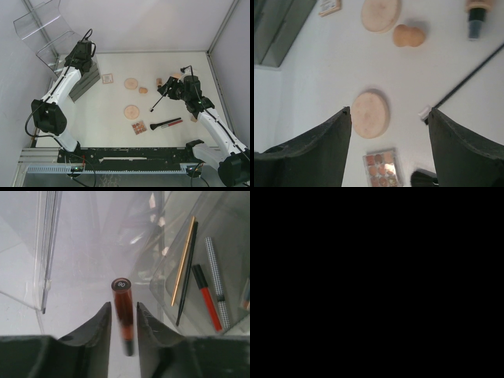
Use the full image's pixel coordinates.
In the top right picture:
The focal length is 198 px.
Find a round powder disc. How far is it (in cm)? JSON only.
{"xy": [369, 115], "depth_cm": 38.0}
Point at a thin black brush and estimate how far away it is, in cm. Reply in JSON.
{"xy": [468, 78], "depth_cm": 29.3}
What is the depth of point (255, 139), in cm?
65.5
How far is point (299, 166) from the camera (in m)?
0.06
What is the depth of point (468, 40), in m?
0.30
